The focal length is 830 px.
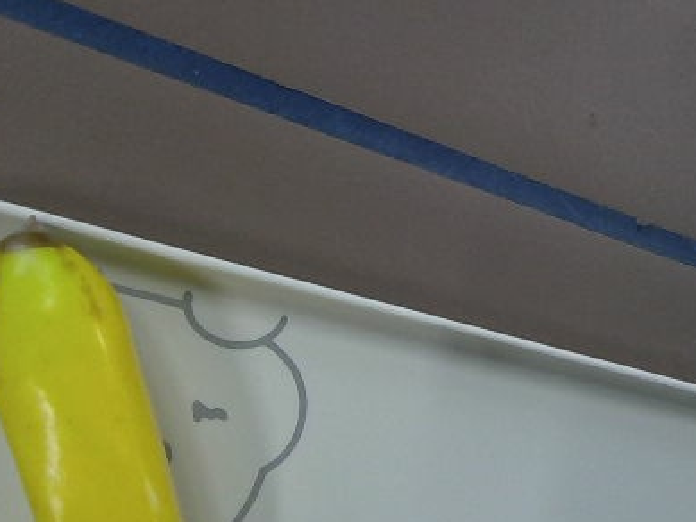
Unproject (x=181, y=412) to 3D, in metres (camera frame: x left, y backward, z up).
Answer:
(0.048, -0.251, -0.044)

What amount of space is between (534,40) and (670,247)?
0.297ft

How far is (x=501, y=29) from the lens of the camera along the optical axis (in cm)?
27.6

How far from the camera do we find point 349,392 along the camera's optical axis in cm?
26.3

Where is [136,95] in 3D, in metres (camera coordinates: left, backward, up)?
(0.061, -0.247, 0.048)

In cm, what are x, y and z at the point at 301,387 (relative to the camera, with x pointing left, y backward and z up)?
(1.4, -25.9, -3.9)

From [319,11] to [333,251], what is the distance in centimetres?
7.5

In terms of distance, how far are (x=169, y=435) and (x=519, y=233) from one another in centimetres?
12.8

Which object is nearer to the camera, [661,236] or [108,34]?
[108,34]

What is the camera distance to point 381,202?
266mm

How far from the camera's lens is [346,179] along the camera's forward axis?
263 millimetres

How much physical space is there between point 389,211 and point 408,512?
96 mm

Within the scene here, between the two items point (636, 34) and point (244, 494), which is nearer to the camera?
point (244, 494)

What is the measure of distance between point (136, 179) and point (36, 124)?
0.030 m

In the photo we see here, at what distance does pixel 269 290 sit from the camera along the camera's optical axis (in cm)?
25.5

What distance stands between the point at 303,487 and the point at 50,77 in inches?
5.52

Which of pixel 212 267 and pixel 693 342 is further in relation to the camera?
pixel 693 342

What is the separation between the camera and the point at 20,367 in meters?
0.210

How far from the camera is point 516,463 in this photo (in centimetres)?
27.8

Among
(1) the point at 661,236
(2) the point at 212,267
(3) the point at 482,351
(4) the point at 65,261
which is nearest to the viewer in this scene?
(4) the point at 65,261

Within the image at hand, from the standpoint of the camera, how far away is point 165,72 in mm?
249

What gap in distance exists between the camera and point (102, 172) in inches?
9.67

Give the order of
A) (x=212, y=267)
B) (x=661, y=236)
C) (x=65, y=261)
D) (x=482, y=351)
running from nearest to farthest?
(x=65, y=261) → (x=212, y=267) → (x=482, y=351) → (x=661, y=236)
